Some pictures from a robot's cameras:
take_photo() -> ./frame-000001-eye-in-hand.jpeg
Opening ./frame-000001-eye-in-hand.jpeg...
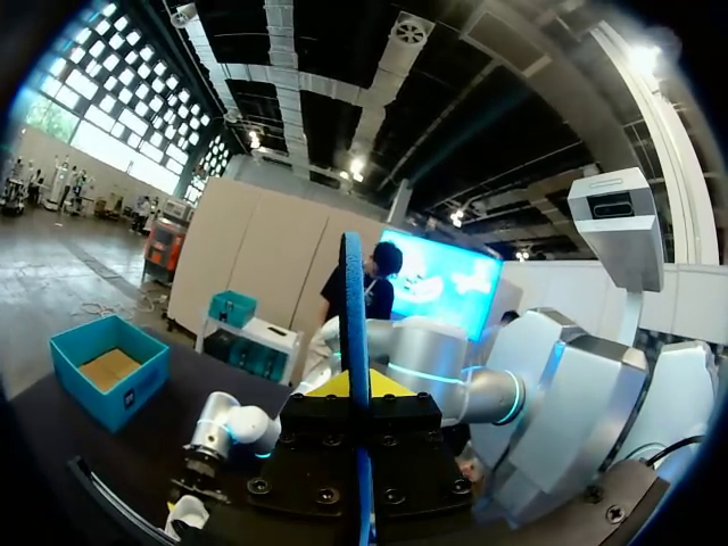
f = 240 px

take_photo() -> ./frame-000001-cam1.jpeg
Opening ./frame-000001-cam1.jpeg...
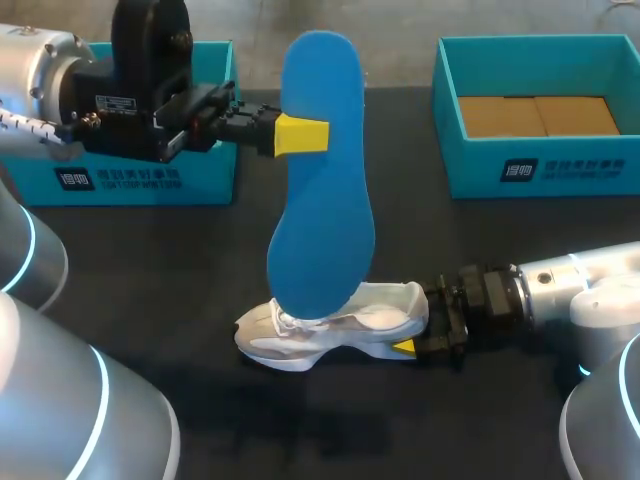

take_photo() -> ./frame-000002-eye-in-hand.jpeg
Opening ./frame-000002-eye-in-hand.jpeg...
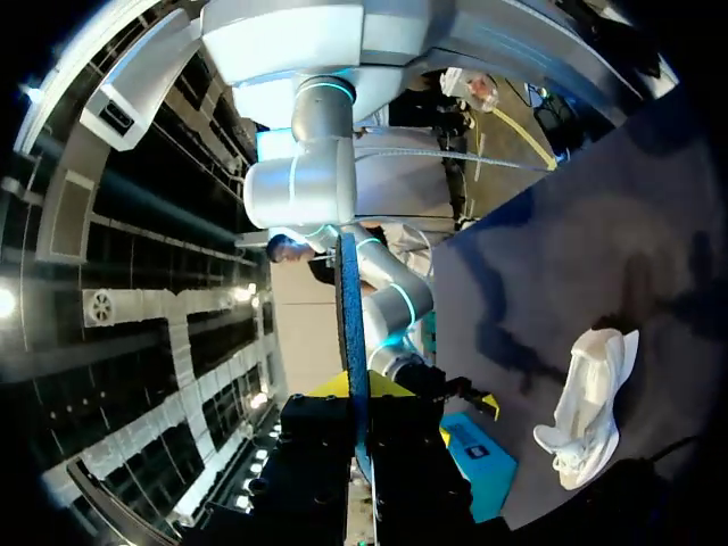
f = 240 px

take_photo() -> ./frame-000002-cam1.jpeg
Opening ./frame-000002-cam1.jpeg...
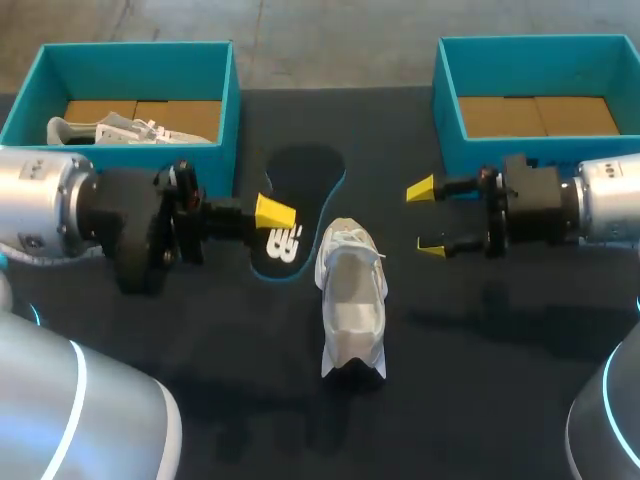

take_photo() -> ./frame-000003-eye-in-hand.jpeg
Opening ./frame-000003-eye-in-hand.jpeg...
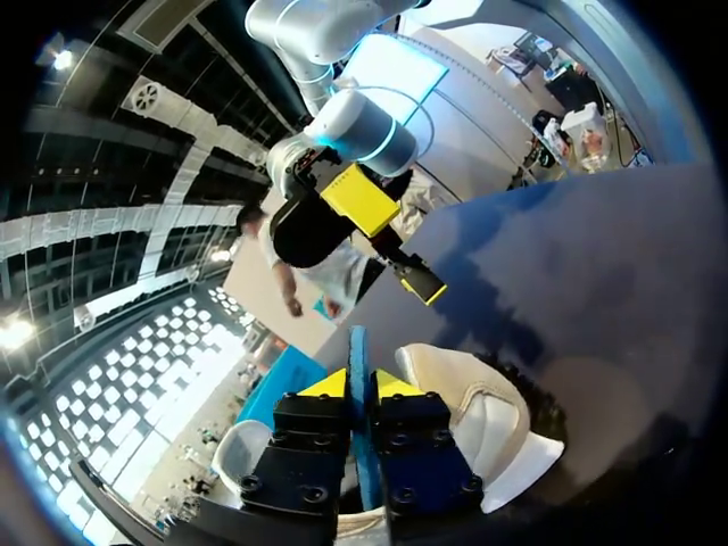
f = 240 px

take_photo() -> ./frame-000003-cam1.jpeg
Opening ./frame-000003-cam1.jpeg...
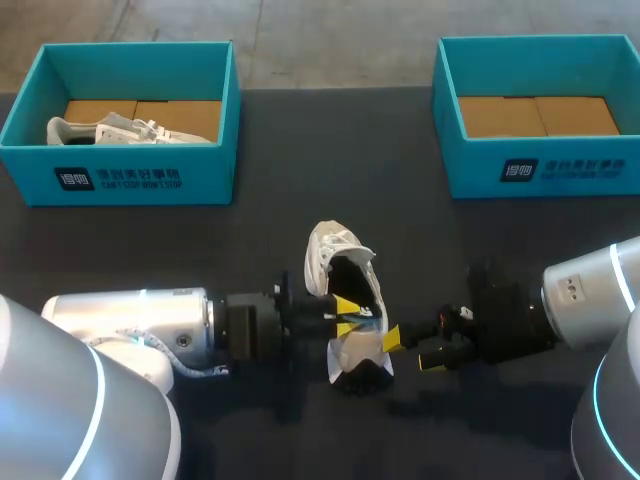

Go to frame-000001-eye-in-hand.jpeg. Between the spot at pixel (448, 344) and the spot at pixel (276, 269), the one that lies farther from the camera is the spot at pixel (276, 269).
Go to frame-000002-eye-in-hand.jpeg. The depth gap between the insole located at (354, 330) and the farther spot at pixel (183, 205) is 3.50 meters.
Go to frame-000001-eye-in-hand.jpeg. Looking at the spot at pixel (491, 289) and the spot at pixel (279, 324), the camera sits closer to the spot at pixel (491, 289).
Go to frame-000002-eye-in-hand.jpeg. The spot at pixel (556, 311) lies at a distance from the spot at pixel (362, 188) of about 2.09 meters.
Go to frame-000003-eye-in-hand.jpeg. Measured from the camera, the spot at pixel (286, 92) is 4.22 meters away.
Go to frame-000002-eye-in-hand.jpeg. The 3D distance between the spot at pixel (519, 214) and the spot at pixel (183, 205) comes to 5.13 meters.
